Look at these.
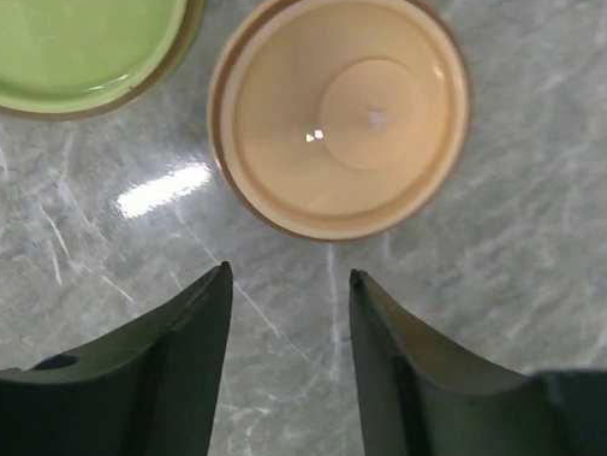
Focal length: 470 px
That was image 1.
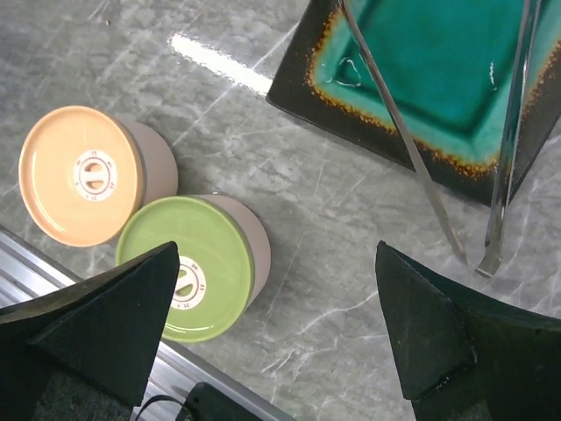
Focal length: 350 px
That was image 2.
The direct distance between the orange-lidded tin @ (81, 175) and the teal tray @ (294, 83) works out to 19 cm.
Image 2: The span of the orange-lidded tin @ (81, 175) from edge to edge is 12 cm.
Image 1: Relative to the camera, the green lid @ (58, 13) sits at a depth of 16 cm.
